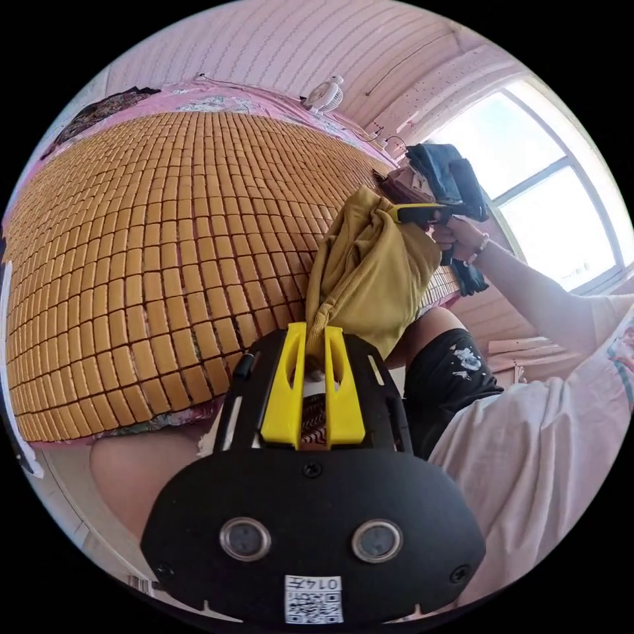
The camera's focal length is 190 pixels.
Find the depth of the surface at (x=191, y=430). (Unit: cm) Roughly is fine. The surface at (x=191, y=430) sits about 17 centimeters away.
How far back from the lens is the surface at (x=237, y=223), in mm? It's roughly 226 millimeters from the lens.
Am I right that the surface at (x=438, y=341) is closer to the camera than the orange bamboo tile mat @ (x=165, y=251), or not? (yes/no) No.
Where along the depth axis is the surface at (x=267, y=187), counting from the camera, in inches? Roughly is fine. The camera is 11 inches from the surface at (x=267, y=187).
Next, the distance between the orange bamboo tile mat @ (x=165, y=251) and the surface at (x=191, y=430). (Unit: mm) approx 219 millimeters
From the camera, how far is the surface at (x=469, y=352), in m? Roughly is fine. About 0.30 meters from the camera.
